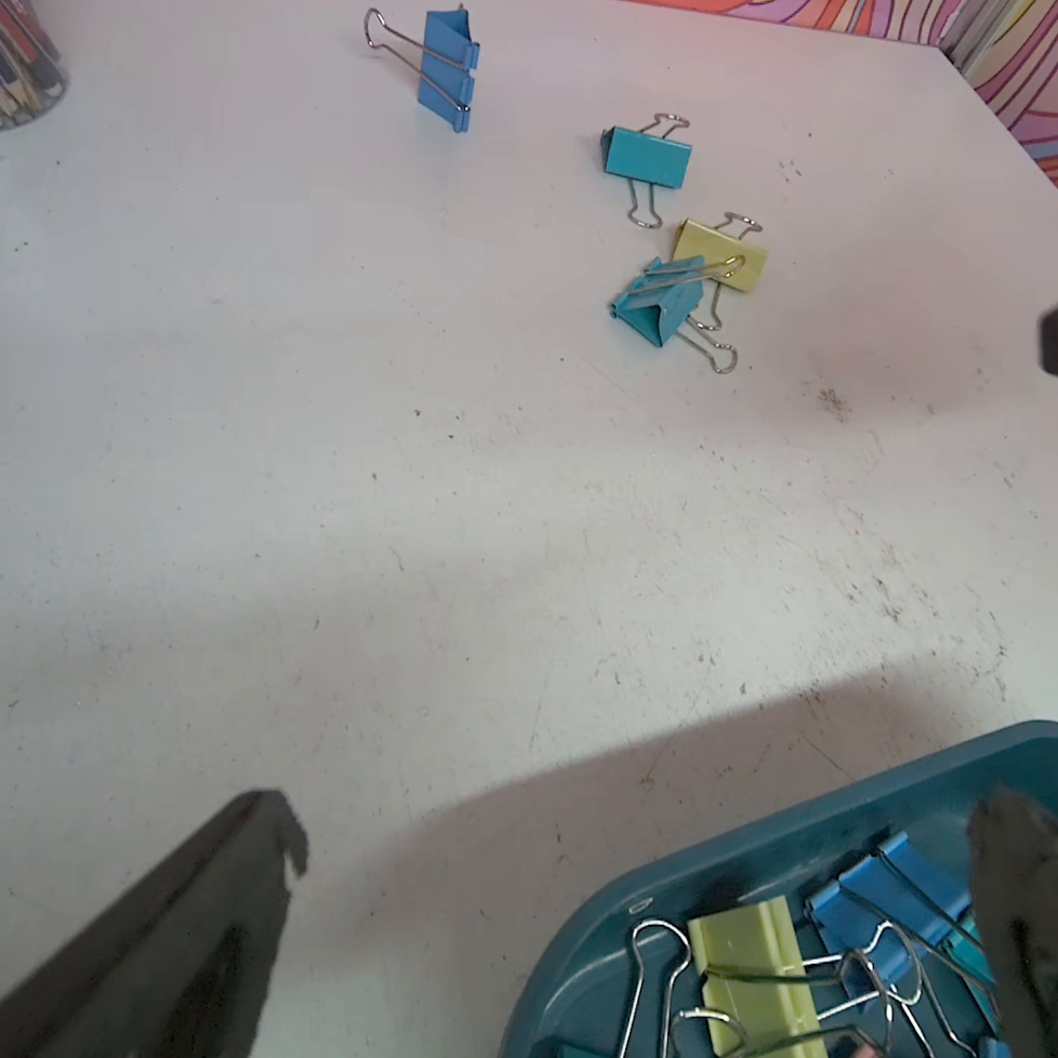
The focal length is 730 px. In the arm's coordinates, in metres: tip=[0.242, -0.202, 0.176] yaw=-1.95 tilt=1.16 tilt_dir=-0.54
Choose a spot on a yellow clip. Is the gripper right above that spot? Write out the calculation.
Yellow clip: at (703, 240)
Going straight down, the gripper lands at: (441, 949)
Gap right in the picture ≈ 0.095 m
Gap up in the picture ≈ 0.311 m
Picture right, in the arm's axes = (cos(yaw), sin(yaw)) = (cos(-1.95), sin(-1.95)) = (-0.370, -0.929)
Picture up, in the arm's axes = (-sin(yaw), cos(yaw)) = (0.929, -0.370)
Move = gap right · picture right + gap up · picture up = 0.095 · (-0.370, -0.929) + 0.311 · (0.929, -0.370) = (0.254, -0.203) m
New position = tip + move = (0.242, -0.202) + (0.254, -0.203) = (0.496, -0.405) m
Length of the move = √(0.254² + (-0.203)²) = 0.325 m
Lined up (within 0.02 m)? 0.325 ≥ 0.02, so no
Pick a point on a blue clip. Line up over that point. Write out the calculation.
Blue clip: at (444, 65)
Going straight down, the gripper lands at: (441, 949)
Gap right in the picture ≈ -0.060 m
Gap up in the picture ≈ 0.373 m
Picture right, in the arm's axes = (cos(yaw), sin(yaw)) = (cos(-1.95), sin(-1.95)) = (-0.370, -0.929)
Picture up, in the arm's axes = (-sin(yaw), cos(yaw)) = (0.929, -0.370)
Move = gap right · picture right + gap up · picture up = -0.060 · (-0.370, -0.929) + 0.373 · (0.929, -0.370) = (0.369, -0.082) m
New position = tip + move = (0.242, -0.202) + (0.369, -0.082) = (0.611, -0.284) m
Length of the move = √(0.369² + (-0.082)²) = 0.378 m
Already lined up (within 0.02 m)? 0.378 ≥ 0.02, so no
